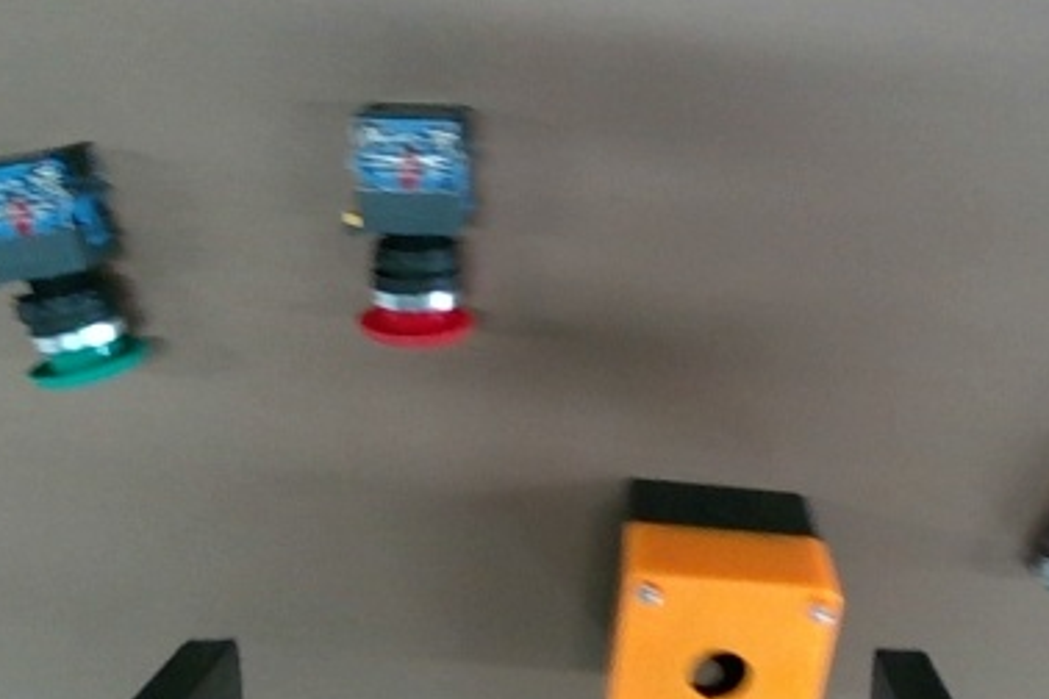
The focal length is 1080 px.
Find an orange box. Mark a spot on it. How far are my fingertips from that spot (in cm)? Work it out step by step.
Where the fingertips would meet: pixel (566, 675), depth ≈ 16.4 cm
Orange box: pixel (731, 606), depth ≈ 36.2 cm
Forward = object depth − fingertip depth = 36.2 − 16.4 = 19.8 cm
Right of the fingertips ≈ 4.3 cm
Down from the fingertips ≈ 4.9 cm
Distance = √(forward² + right² + down²) = √(19.8² + 4.3² + 4.9²) = 20.8 cm
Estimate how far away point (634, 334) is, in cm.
39.5
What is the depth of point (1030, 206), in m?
0.380
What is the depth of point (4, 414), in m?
0.401
